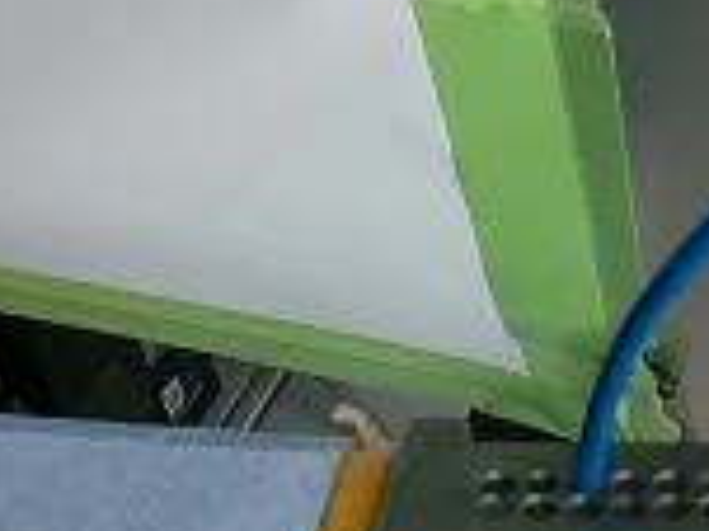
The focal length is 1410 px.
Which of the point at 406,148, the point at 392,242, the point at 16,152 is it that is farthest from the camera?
the point at 16,152

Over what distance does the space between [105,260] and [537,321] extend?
147 mm

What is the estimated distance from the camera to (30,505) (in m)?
0.479

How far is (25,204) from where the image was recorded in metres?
0.447

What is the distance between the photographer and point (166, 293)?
450 mm

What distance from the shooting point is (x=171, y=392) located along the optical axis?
3.238 ft

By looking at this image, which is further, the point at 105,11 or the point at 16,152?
the point at 16,152

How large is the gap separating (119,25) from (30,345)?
0.569 meters

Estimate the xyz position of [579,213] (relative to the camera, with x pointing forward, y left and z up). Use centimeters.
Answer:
(33.1, -5.3, 1.2)

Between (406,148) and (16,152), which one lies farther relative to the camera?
(16,152)

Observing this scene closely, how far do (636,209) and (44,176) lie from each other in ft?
0.614

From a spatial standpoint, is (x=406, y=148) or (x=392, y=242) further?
(x=392, y=242)

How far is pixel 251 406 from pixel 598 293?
2.310ft

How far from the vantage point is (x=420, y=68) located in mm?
320

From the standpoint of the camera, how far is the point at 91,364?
0.937 meters

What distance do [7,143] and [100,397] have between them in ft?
1.761

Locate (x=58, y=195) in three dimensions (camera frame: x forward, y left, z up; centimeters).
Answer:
(43.4, 8.4, 2.0)

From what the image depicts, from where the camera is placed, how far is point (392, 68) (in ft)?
1.064

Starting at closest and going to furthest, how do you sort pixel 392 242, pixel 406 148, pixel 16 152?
pixel 406 148 < pixel 392 242 < pixel 16 152

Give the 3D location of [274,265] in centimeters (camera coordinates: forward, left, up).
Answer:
(40.9, 2.2, 0.0)

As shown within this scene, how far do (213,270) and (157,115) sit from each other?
61 mm

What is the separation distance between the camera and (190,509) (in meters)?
0.459

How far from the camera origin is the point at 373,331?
1.360ft
